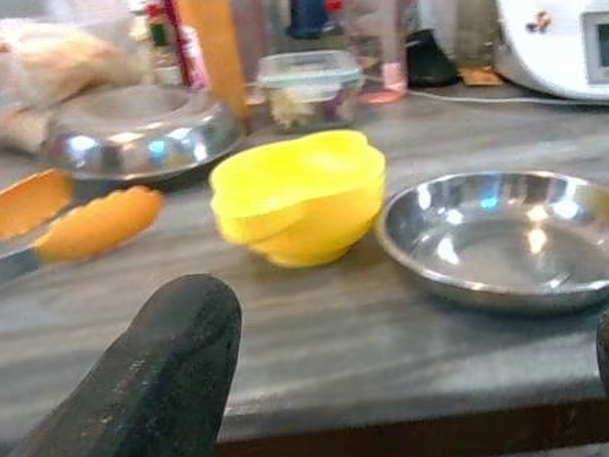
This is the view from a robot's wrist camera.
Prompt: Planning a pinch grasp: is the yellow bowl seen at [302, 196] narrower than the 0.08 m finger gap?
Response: No

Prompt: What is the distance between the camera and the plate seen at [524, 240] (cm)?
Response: Approximately 35.3 cm

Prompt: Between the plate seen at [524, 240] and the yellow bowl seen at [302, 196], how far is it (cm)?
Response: Approximately 14.5 cm

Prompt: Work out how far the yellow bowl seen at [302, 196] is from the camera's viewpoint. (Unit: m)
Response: Approximately 0.301 m

